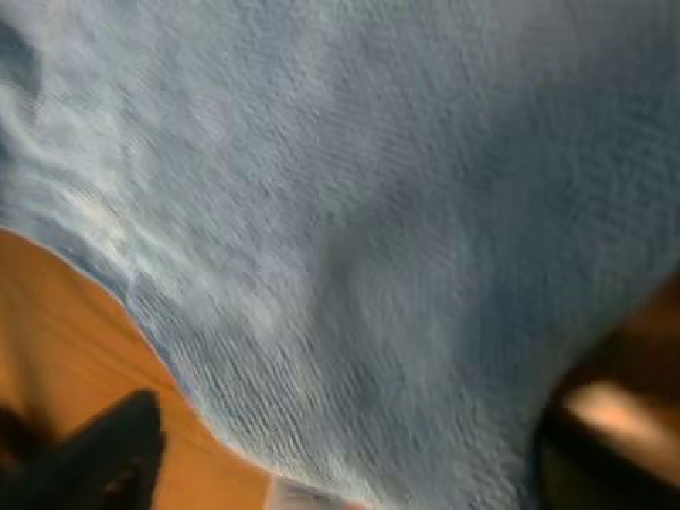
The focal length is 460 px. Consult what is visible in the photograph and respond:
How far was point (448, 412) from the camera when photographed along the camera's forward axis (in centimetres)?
9.7

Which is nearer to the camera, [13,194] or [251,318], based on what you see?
[251,318]

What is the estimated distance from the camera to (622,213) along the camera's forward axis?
0.072 metres

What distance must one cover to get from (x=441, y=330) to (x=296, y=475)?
0.215ft

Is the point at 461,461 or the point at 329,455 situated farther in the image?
the point at 329,455

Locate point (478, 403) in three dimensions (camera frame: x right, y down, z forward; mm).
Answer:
(27, 29, 93)

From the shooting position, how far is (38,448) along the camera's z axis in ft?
1.162

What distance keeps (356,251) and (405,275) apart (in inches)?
0.53

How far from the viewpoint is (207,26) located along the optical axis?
0.121 meters

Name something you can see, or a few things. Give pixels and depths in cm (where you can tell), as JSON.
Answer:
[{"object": "cloth", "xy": [363, 213], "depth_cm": 10.2}, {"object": "small white tag", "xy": [303, 497]}]

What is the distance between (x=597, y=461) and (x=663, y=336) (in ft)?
0.076

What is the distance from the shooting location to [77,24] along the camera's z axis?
0.521 ft

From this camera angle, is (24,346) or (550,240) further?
(24,346)

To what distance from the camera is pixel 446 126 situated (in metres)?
0.089

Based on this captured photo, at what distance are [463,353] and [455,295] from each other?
0.012 m

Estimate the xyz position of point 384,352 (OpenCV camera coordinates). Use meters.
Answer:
(0.010, 0.022, 0.106)

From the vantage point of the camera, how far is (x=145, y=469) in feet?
0.287

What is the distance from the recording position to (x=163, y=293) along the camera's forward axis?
166 mm
